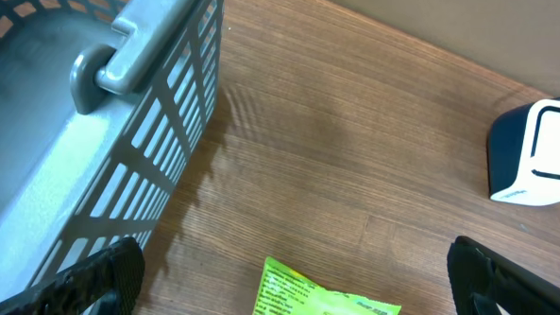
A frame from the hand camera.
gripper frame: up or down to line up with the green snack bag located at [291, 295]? Down
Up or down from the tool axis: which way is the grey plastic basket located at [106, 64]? Up
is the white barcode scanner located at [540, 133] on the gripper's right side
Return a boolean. True
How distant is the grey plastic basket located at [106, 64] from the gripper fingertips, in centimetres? Around 10.1 centimetres
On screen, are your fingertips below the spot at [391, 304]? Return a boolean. False
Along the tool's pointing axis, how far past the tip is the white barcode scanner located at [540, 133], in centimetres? Around 25.7 centimetres
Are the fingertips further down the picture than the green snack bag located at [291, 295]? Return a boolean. False
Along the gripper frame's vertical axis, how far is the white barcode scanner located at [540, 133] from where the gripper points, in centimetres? Down 7.3 centimetres
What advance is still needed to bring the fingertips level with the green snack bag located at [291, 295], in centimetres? Around 14.0 centimetres
